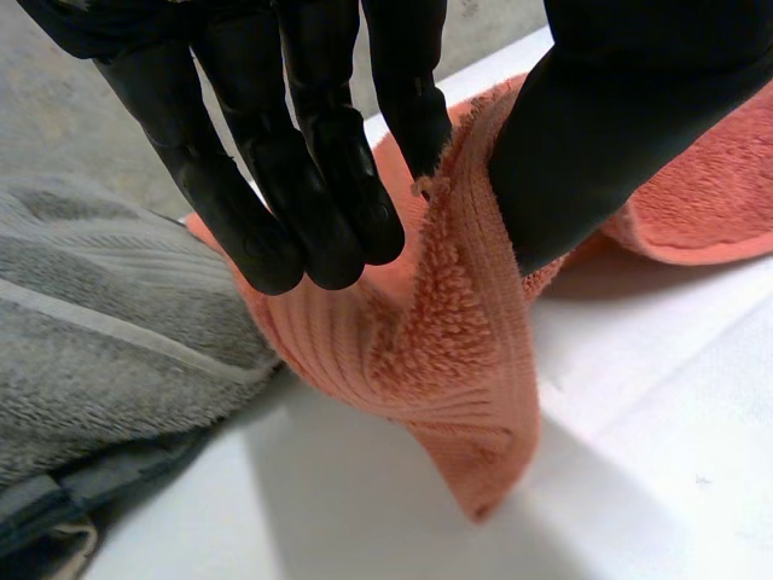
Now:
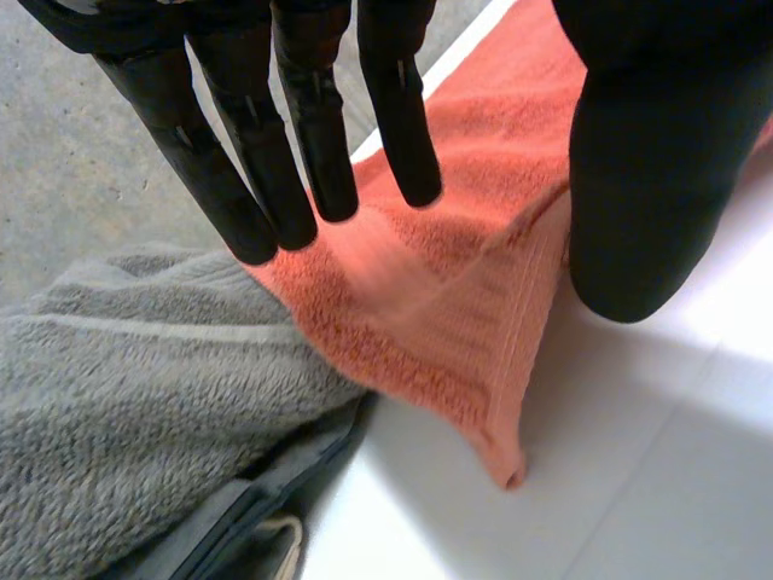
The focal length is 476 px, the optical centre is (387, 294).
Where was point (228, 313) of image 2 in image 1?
[107, 300]
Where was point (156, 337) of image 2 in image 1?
[16, 305]
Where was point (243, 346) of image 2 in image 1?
[104, 340]
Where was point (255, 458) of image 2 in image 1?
[78, 456]
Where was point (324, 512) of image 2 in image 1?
[126, 528]
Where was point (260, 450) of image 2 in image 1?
[85, 450]
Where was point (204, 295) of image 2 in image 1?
[89, 274]
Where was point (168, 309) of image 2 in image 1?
[45, 277]
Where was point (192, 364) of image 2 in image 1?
[41, 349]
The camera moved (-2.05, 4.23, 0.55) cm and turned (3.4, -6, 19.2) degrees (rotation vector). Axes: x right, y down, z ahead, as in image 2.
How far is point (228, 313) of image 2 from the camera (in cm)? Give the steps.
Same point in image 1: (107, 300)
Lens distortion: small
Corrected for the turn = (107, 300) rotated by (-3.4, 6, -19.2) degrees = (189, 407)
Parallax in y = 407 - 313 = 94 px
Pixels from centre = 407 - 294 = 113 px
Depth = (focal length * move down - pixels from centre * move ahead) / parallax = (476 * 4.23 - 113 * 0.55) / 94 = (2013.48 - 62.15) / 94 = 1951.33 / 94 = 20.8 cm
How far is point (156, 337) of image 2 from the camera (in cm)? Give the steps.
Same point in image 1: (16, 305)
Lens distortion: small
Corrected for the turn = (16, 305) rotated by (-3.4, 6, -19.2) degrees = (113, 438)
Parallax in y = 438 - 337 = 101 px
Pixels from centre = 438 - 294 = 144 px
Depth = (focal length * move down - pixels from centre * move ahead) / parallax = (476 * 4.23 - 144 * 0.55) / 101 = (2013.48 - 79.2) / 101 = 1934.28 / 101 = 19.2 cm
